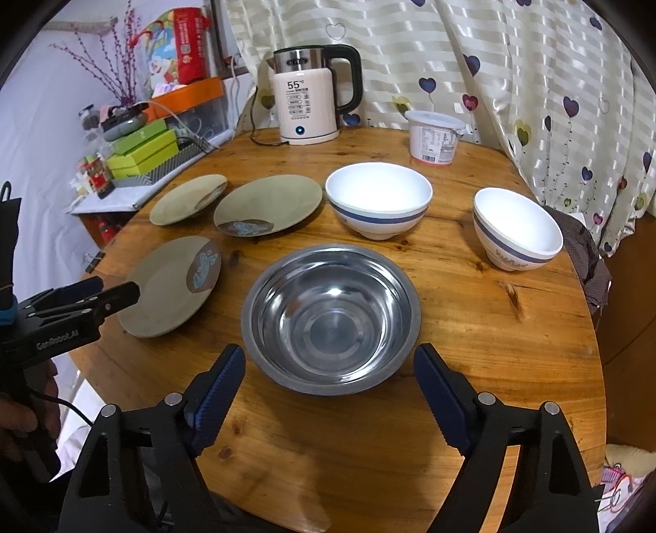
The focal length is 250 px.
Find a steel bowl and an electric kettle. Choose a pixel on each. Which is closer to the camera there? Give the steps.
Steel bowl: pixel (331, 319), depth ≈ 21.0 cm
Electric kettle: pixel (304, 84), depth ≈ 40.9 cm
Comparison: 21.0 < 40.9
Closer: steel bowl
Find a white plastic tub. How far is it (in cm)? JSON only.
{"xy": [436, 134], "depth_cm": 35.8}
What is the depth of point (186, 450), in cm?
4.9
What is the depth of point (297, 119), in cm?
47.3
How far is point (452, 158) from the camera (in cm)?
40.2
